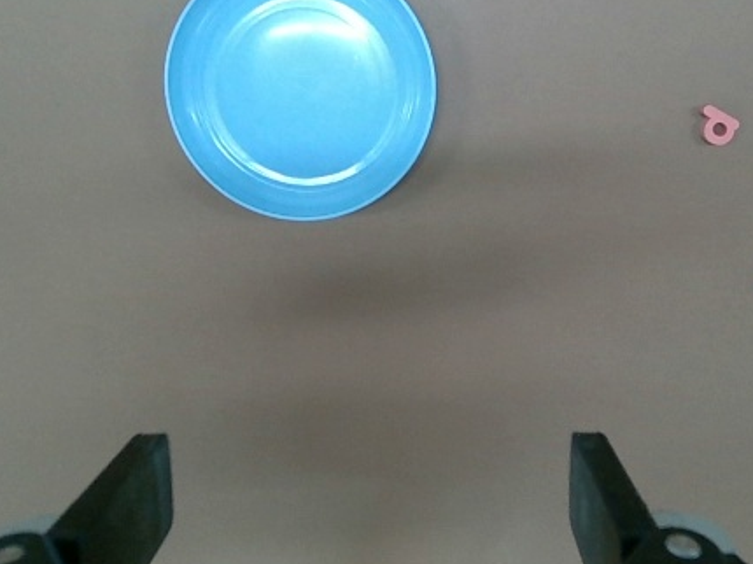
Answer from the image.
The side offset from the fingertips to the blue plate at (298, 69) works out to 0.078 m left.
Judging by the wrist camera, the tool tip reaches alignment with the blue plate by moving up.
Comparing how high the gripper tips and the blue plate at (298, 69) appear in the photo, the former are lower.
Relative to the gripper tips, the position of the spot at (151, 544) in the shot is lower.
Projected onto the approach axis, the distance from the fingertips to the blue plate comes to 0.360 m.
